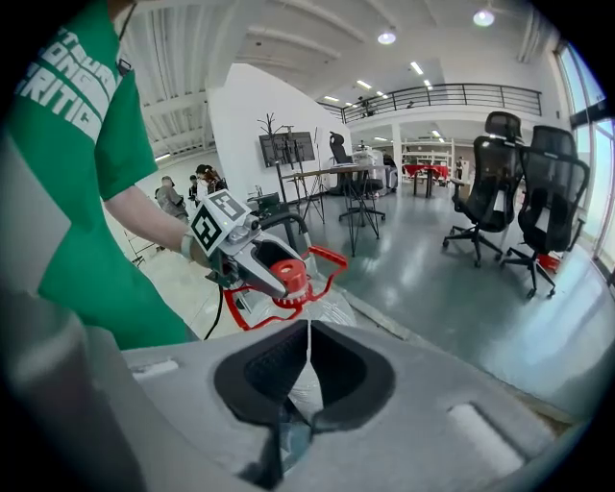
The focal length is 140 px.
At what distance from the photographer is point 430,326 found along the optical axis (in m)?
0.594

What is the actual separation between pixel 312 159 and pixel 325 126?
1201mm

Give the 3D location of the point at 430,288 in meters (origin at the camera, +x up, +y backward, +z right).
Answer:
(-0.247, -0.792, 0.788)

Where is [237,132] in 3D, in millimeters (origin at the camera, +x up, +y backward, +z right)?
(2206, -2071, -1352)

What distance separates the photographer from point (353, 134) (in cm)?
499.0

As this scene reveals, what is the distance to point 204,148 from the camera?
10.774 ft

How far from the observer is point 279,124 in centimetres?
245.1

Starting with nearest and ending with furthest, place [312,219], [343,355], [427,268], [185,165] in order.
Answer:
[343,355]
[427,268]
[312,219]
[185,165]

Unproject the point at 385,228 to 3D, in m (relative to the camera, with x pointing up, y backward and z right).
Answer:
(0.280, -1.624, 0.897)

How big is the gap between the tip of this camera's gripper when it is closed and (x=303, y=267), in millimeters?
141

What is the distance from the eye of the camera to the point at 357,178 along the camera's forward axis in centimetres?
155.7

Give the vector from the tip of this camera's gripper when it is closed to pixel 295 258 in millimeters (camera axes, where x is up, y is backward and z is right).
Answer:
(39, -164, -22)

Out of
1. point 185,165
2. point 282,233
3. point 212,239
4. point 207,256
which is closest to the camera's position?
point 212,239

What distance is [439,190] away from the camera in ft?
9.995

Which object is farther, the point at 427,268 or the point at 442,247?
the point at 442,247

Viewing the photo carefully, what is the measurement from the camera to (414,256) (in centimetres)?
110.0

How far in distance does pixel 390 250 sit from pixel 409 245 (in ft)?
0.723

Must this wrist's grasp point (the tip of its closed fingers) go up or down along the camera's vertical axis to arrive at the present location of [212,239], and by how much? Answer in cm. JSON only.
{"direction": "up", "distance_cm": 7.0}

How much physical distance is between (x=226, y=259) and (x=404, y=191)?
4.194 m

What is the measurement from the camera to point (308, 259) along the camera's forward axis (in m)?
0.899

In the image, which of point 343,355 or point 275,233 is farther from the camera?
point 275,233

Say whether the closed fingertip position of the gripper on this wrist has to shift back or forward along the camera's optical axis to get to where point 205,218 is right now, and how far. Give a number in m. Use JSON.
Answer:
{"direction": "forward", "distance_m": 0.070}

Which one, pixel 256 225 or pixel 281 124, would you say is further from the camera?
pixel 281 124

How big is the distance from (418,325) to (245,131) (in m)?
3.592

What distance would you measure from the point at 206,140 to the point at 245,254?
16.202 feet

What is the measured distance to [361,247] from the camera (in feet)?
4.459

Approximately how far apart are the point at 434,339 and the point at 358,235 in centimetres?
121.5
